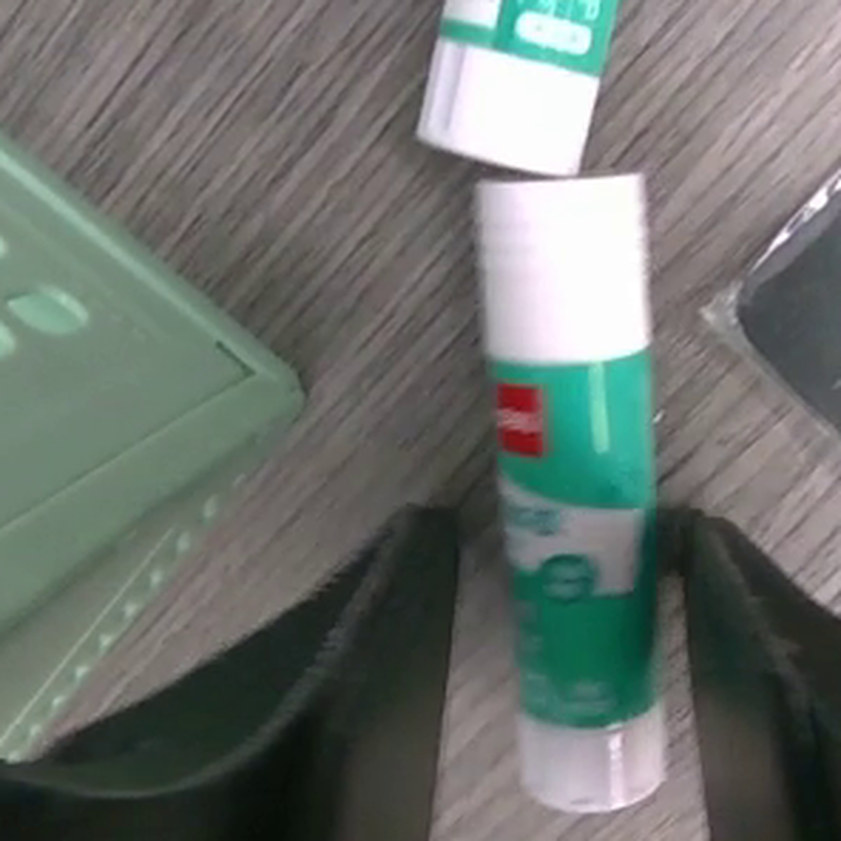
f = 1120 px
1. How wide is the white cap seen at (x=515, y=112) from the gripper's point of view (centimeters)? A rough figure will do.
About 1 cm, judging by the image.
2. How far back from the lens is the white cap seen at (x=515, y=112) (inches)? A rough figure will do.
Around 5 in.
